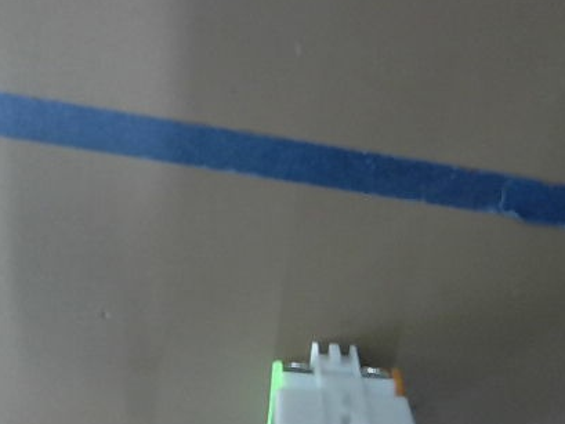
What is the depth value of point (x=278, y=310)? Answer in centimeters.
15.8 cm or so.
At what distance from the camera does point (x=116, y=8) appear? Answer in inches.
Close to 5.3 in.
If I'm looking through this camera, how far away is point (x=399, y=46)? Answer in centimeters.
Looks like 13.8 cm.
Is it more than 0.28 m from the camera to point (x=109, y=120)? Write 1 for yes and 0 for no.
0
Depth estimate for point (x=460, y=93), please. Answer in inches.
Point (x=460, y=93) sits about 5.5 in away.
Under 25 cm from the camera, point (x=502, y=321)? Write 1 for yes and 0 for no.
1
